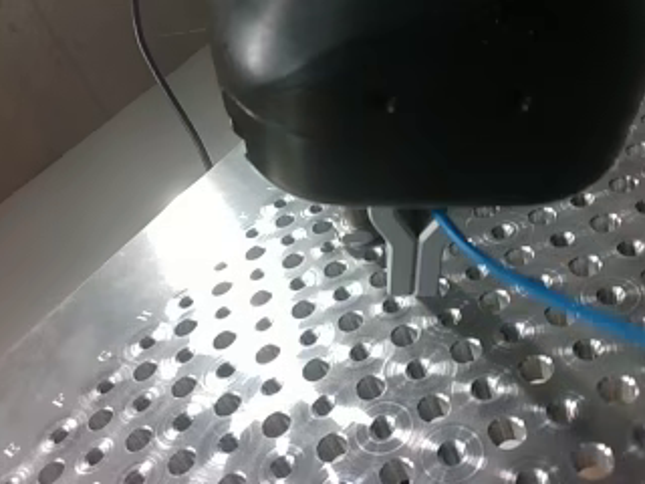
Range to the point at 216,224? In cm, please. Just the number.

26.7

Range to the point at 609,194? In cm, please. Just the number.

19.4

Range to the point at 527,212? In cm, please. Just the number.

20.1

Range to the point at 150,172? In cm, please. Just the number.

208.8

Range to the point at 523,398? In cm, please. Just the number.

14.9

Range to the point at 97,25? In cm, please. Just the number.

254.1

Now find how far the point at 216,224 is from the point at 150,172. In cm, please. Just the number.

190.8

